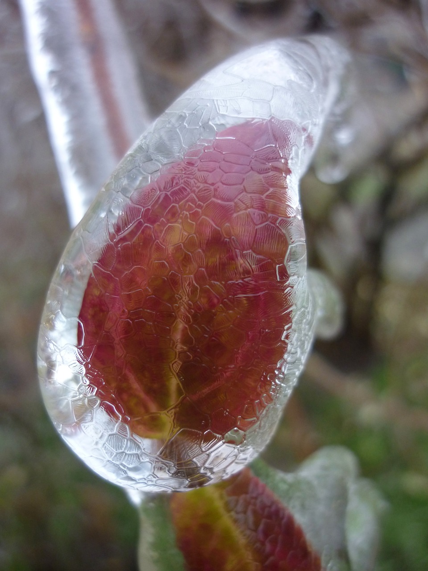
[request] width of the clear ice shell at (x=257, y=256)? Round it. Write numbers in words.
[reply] three centimetres
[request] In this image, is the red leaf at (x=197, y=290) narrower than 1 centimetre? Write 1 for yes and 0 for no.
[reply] 0
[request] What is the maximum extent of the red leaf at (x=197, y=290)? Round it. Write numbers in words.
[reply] three centimetres
